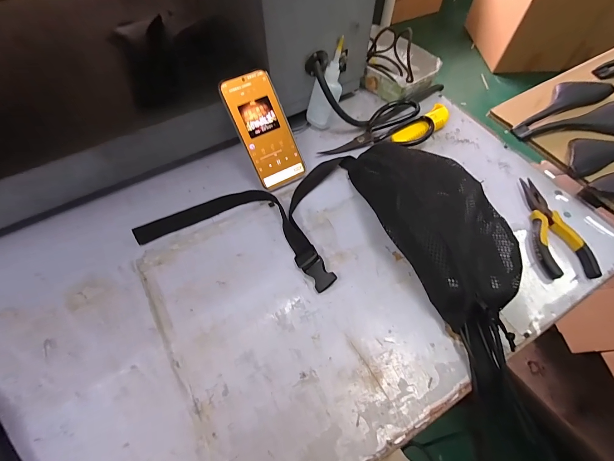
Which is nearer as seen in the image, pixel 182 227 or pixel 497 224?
pixel 497 224

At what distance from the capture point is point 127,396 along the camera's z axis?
330 mm

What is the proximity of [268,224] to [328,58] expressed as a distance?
0.27 metres

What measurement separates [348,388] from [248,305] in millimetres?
149

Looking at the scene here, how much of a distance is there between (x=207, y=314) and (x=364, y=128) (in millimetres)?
381

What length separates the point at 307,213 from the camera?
0.45m

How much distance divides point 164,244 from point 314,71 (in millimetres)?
341

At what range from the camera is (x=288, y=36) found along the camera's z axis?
1.378ft

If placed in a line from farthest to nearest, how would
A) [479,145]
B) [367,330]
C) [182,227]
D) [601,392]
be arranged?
[601,392]
[479,145]
[182,227]
[367,330]

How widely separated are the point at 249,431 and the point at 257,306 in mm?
128

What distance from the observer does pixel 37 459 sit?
0.996ft

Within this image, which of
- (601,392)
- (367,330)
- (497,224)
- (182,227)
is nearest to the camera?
(367,330)

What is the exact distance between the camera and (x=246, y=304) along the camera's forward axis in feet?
1.25

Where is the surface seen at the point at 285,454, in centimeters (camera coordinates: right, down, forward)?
(-2.1, 22.0, 30.3)

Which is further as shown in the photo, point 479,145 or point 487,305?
point 479,145

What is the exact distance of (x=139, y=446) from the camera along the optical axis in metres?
0.31

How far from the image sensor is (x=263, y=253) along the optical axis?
0.41 metres

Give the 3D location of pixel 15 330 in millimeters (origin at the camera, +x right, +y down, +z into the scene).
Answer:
(-342, 117, 363)

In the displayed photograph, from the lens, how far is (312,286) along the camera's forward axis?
0.39 meters

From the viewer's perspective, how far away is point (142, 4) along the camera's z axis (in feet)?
1.90

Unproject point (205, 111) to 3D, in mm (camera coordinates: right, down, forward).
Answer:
(-153, -179, 467)

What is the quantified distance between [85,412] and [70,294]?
139 mm

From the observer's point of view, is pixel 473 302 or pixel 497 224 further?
pixel 497 224
